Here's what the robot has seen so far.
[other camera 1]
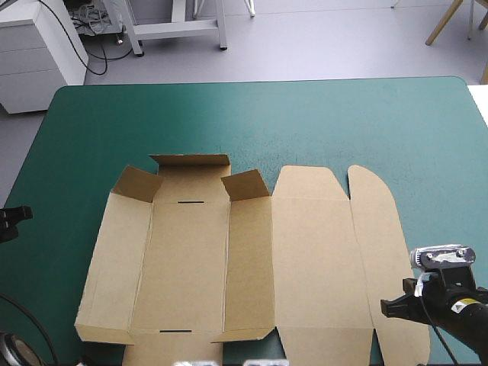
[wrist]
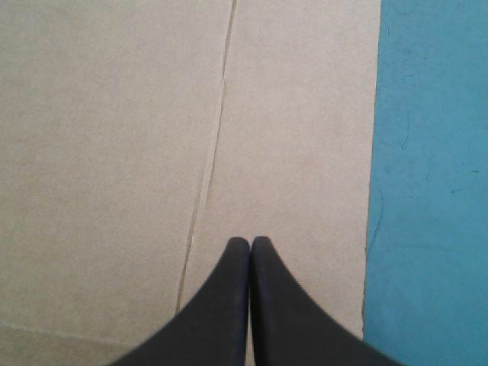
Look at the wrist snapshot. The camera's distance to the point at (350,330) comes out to 206 millimeters.
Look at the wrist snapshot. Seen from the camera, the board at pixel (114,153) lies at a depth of 246 millimeters.
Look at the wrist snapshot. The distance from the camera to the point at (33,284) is 226 millimeters.
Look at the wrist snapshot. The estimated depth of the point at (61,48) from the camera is 273 millimeters.
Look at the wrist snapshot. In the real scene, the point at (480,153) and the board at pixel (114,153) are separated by 227 millimeters, point to point.
